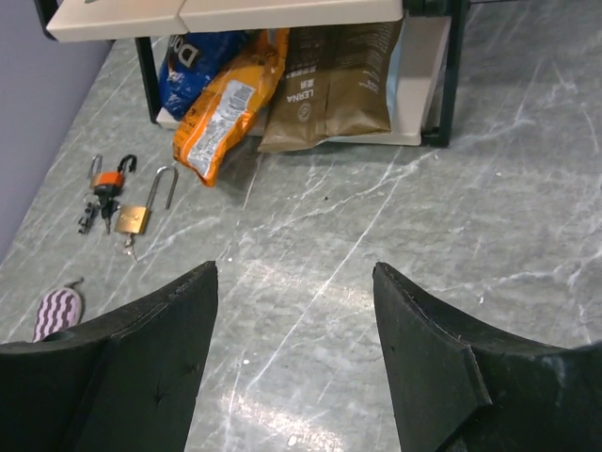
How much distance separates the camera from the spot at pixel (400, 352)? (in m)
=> 0.10m.
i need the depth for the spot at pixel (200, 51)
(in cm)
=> 60cm.
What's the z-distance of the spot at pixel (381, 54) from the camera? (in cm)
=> 48cm.
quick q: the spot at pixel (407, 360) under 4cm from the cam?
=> Nope.
